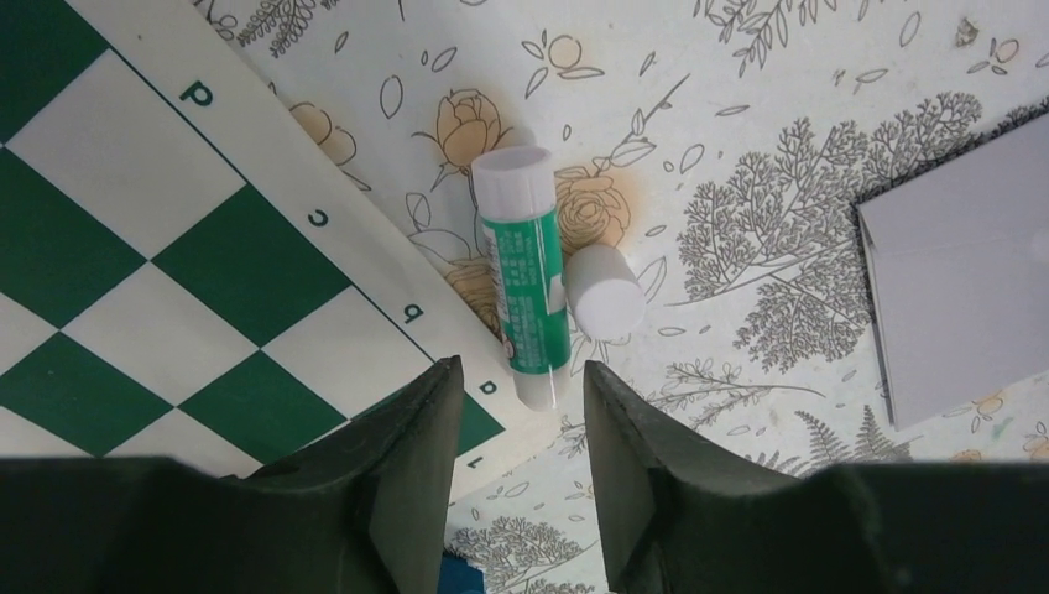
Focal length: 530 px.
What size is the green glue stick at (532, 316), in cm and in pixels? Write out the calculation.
True size ≈ 7.5 cm
Endpoints: (508, 147), (546, 409)
Size in pixels = √((546 - 508)² + (409 - 147)²) = 265 px
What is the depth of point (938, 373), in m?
0.196
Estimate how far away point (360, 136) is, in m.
0.130
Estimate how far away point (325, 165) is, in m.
0.132
